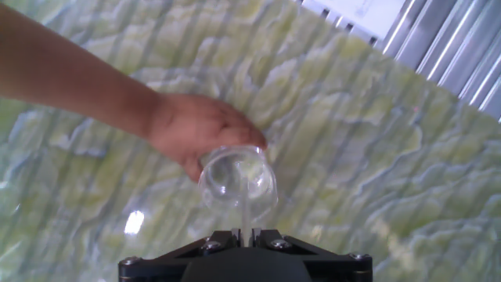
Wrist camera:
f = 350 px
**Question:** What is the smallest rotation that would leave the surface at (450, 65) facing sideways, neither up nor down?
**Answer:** about 89°

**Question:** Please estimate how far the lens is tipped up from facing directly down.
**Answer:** about 13°

